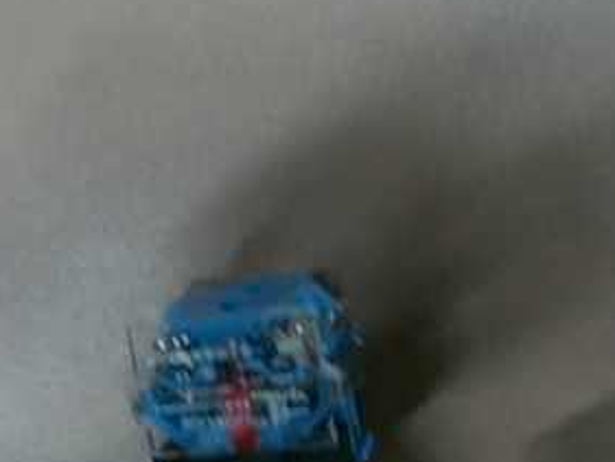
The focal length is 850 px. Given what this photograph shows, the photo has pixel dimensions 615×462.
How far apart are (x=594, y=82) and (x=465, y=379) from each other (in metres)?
0.058

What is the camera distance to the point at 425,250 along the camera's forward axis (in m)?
0.153

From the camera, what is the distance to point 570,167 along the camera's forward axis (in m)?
0.144

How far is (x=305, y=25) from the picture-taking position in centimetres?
14.7

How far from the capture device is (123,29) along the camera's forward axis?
0.153 metres

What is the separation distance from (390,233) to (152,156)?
4.7 cm

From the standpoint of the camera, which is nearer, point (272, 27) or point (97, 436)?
point (272, 27)

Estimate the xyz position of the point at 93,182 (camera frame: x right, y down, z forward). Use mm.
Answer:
(-42, -9, 163)

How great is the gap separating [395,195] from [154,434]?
0.198 feet

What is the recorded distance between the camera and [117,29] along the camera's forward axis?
6.06 inches

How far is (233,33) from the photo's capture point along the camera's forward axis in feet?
0.491

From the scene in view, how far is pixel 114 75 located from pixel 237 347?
57mm

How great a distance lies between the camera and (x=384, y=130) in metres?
0.149

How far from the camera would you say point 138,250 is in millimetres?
165

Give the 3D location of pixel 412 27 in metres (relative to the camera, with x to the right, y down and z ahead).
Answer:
(0.017, -0.034, 0.144)

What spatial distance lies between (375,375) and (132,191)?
0.058 meters

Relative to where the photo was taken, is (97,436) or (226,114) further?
(97,436)

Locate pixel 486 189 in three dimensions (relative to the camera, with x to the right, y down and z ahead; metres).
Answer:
(0.031, -0.007, 0.148)

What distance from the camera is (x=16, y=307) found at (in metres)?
0.174

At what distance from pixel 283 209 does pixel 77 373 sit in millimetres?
58
